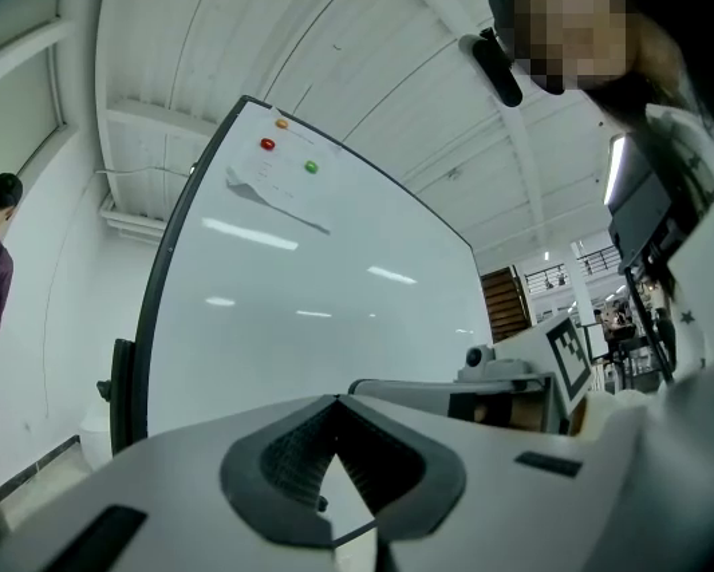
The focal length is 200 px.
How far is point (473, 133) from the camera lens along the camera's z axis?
1.429 metres

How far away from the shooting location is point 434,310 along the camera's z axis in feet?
1.712

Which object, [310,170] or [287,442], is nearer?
[287,442]

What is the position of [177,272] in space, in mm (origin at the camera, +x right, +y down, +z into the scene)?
(-201, -19, 178)

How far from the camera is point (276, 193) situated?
0.304 metres

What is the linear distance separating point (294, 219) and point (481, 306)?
0.871 meters

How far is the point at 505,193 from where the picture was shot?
1.940 metres

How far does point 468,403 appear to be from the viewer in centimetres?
10.5

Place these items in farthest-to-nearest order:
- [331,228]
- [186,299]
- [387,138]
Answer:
1. [387,138]
2. [331,228]
3. [186,299]

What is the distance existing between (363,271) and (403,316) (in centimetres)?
13.4

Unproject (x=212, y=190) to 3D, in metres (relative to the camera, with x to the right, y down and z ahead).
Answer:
(-0.199, -0.139, 0.231)

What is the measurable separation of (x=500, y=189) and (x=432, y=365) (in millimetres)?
2378

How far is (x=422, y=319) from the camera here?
1.542 feet

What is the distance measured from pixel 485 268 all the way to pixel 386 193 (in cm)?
343.7

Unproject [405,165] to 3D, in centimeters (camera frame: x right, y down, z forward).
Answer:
(47.3, -115.4, 179.2)

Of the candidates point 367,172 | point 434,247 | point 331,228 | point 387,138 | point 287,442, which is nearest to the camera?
point 287,442

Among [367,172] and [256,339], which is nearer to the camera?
[256,339]

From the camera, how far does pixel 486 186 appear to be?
1906 mm

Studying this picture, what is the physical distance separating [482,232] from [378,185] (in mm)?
2604

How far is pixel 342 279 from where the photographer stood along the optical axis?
1.125 ft

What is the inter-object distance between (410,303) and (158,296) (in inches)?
17.59

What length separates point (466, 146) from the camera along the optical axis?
155.5 cm

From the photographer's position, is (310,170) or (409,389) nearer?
(409,389)
